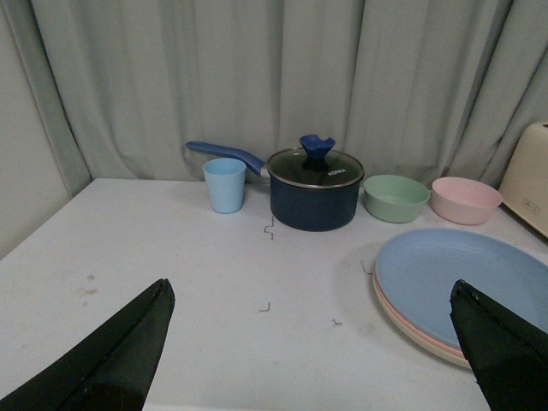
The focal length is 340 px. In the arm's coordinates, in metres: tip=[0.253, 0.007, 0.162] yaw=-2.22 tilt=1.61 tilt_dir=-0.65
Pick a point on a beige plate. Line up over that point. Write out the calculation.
Beige plate: pixel (428, 345)
Where the gripper would land: below the picture
Gap right in the picture ≈ 0.168 m
Gap up in the picture ≈ 0.176 m
Picture right, in the arm's axes = (cos(yaw), sin(yaw)) = (cos(-2.22), sin(-2.22)) = (-0.605, -0.797)
Picture up, in the arm's axes = (-sin(yaw), cos(yaw)) = (0.797, -0.605)
Move = gap right · picture right + gap up · picture up = 0.168 · (-0.605, -0.797) + 0.176 · (0.797, -0.605) = (0.039, -0.240) m
Goal = tip + move = (0.253, 0.007) + (0.039, -0.240) = (0.292, -0.233) m
Length of the move = √(0.039² + (-0.240)²) = 0.243 m
Lined up before moving (within 0.02 m)? 0.243 ≥ 0.02, so no
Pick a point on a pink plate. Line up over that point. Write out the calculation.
Pink plate: pixel (402, 319)
Where the gripper would land: below the picture
Gap right in the picture ≈ 0.144 m
Gap up in the picture ≈ 0.199 m
Picture right, in the arm's axes = (cos(yaw), sin(yaw)) = (cos(-2.22), sin(-2.22)) = (-0.605, -0.797)
Picture up, in the arm's axes = (-sin(yaw), cos(yaw)) = (0.797, -0.605)
Move = gap right · picture right + gap up · picture up = 0.144 · (-0.605, -0.797) + 0.199 · (0.797, -0.605) = (0.071, -0.235) m
Goal = tip + move = (0.253, 0.007) + (0.071, -0.235) = (0.324, -0.228) m
Length of the move = √(0.071² + (-0.235)²) = 0.245 m
Lined up before moving (within 0.02 m)? 0.245 ≥ 0.02, so no
